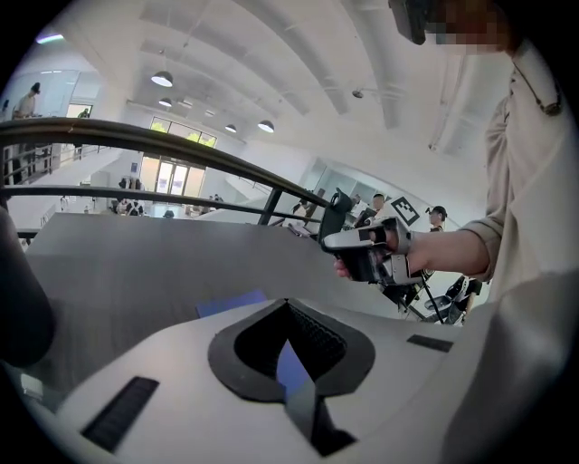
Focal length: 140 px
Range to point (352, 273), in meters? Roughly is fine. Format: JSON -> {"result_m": 0.24}
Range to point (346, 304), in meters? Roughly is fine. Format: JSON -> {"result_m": 0.40}
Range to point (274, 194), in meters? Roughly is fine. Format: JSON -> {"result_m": 0.79}
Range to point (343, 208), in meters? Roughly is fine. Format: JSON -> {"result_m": 0.93}
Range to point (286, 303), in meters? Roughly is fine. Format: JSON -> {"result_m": 0.10}
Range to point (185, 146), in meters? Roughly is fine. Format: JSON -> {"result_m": 0.33}
